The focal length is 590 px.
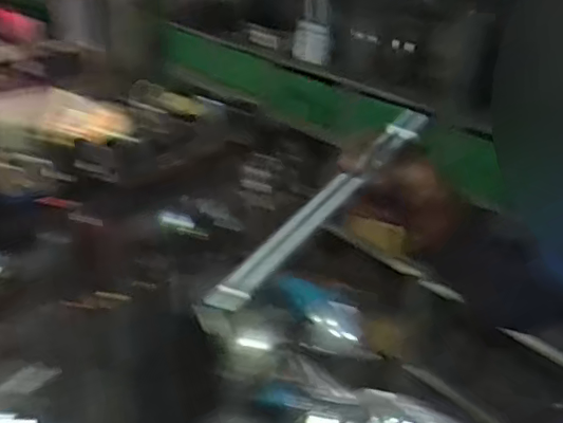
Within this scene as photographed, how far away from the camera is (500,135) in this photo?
1063 mm

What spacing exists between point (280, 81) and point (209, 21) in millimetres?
443

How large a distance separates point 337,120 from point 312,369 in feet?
3.366

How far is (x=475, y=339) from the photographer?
1.433 metres

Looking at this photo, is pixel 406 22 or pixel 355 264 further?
pixel 355 264

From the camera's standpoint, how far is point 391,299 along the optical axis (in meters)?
1.675

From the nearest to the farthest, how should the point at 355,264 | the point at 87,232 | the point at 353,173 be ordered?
the point at 353,173 → the point at 87,232 → the point at 355,264

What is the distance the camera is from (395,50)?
4.896 feet

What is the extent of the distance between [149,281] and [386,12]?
109.7cm

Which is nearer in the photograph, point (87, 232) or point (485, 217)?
point (87, 232)

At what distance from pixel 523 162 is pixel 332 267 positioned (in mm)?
954

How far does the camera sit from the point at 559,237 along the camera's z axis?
2.938 ft

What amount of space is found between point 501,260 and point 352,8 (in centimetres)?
79.2

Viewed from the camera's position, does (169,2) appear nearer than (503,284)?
No

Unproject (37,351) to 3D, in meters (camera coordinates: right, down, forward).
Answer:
(-0.253, 0.145, 0.611)

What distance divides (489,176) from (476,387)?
660 mm

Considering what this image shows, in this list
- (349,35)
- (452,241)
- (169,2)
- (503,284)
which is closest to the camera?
(503,284)

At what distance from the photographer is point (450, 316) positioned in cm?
147.8

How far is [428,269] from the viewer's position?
145.5 centimetres

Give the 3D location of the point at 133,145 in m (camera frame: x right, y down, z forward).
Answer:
(-0.144, -0.064, 0.573)

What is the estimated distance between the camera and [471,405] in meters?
1.586

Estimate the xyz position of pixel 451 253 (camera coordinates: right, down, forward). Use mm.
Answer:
(387, 95, 1344)

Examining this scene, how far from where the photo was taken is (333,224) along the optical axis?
1793 millimetres
